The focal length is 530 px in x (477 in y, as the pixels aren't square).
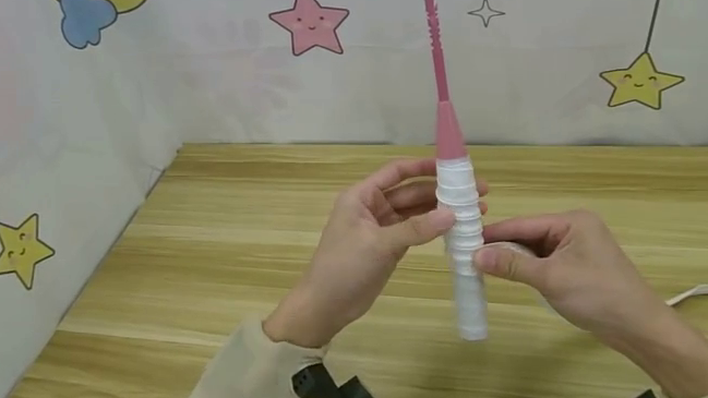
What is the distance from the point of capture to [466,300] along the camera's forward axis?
1.297 ft

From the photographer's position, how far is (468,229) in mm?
374

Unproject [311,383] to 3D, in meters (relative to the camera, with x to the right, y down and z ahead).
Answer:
(-0.028, 0.135, 0.363)

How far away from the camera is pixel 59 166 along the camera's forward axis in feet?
2.052

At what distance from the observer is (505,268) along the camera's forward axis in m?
0.374

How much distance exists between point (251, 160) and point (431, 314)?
1.273ft

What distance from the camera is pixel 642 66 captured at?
61.4 centimetres

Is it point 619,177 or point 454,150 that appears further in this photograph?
point 619,177

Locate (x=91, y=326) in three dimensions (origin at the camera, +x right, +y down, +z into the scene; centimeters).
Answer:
(-29.1, 15.7, 60.7)

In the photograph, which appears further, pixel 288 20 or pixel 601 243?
pixel 288 20

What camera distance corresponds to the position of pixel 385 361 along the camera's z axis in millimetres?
517

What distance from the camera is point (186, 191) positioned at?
2.489ft

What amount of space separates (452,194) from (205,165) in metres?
0.525

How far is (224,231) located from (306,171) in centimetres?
15.2

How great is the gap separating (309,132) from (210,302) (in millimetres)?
305

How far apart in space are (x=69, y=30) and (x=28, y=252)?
0.287 m

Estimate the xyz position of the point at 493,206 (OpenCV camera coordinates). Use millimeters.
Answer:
(157, 9, 603)

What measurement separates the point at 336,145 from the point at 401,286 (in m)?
0.293

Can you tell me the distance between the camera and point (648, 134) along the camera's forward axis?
2.229 feet

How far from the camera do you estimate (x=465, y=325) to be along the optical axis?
404 millimetres

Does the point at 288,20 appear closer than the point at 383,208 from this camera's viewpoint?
No
